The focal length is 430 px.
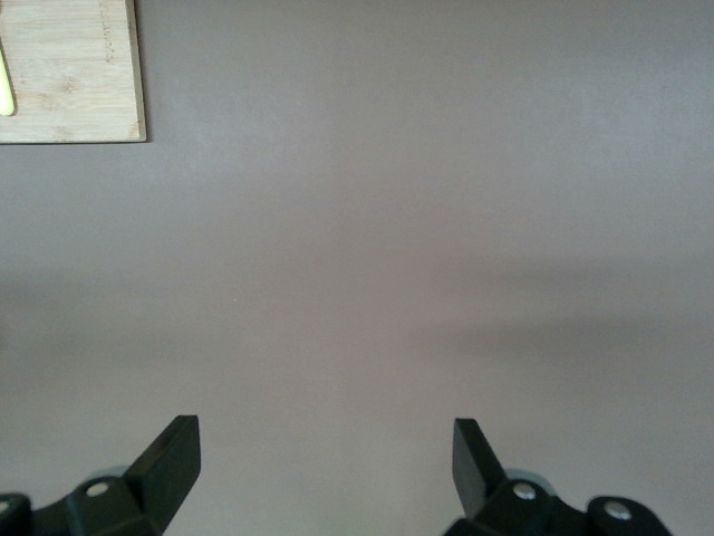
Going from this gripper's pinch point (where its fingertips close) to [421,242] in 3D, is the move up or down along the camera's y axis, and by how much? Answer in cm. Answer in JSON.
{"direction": "up", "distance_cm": 9.4}

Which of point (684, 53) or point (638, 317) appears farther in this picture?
point (638, 317)

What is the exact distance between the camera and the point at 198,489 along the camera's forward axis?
63.7 cm

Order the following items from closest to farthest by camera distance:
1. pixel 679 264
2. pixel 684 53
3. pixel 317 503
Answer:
pixel 684 53 → pixel 679 264 → pixel 317 503

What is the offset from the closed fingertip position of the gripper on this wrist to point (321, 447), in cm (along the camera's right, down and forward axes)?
(-4.3, 19.3, 45.0)

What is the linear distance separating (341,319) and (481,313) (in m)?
0.18

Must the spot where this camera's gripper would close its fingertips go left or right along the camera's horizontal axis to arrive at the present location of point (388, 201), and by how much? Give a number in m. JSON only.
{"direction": "right", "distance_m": 0.047}

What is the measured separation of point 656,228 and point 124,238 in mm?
677

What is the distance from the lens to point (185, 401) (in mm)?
608

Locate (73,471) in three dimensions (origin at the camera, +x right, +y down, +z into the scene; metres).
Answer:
(-0.429, 0.302, 0.639)

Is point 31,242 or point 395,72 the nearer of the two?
point 395,72

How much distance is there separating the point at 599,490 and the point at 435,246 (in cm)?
42.8

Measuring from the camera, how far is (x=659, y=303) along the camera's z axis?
550 mm

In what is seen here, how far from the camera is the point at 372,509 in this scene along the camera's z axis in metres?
0.63

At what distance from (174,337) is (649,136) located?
2.145 ft

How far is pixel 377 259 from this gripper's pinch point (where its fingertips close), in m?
0.40

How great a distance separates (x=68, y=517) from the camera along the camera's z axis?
9.6 centimetres

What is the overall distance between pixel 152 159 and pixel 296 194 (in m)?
0.19

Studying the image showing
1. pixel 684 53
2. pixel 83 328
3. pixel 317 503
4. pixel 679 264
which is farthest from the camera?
pixel 317 503

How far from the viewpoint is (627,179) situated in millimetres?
520

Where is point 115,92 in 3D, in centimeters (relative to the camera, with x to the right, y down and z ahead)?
(-29.3, -21.3, 51.2)

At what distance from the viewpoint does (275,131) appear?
0.53m

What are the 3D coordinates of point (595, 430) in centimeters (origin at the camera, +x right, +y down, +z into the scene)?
(32.5, 22.2, 59.1)

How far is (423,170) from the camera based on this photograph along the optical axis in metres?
0.53

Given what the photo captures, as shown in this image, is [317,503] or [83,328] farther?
[317,503]

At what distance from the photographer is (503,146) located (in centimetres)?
51.8

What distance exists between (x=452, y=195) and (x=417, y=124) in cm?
9.6
